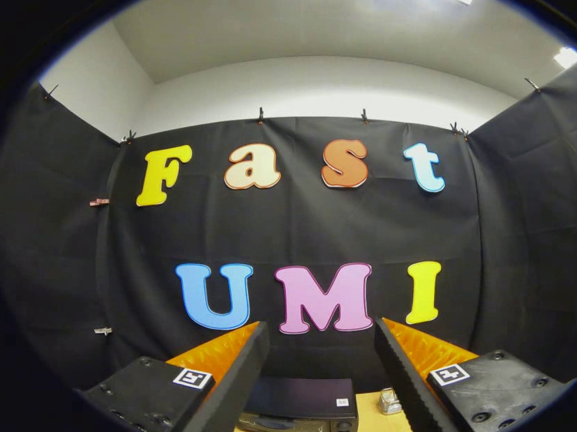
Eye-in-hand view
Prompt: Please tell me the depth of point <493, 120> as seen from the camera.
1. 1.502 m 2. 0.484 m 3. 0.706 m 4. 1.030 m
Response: 3. 0.706 m

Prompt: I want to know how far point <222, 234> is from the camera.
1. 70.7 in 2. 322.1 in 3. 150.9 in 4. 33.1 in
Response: 4. 33.1 in

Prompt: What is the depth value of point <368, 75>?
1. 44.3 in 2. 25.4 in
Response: 1. 44.3 in

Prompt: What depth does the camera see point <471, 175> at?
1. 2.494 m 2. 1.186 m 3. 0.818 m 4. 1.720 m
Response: 3. 0.818 m

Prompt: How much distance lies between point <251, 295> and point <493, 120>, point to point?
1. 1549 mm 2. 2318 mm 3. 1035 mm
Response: 1. 1549 mm

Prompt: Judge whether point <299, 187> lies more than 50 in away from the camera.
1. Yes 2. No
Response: 2. No

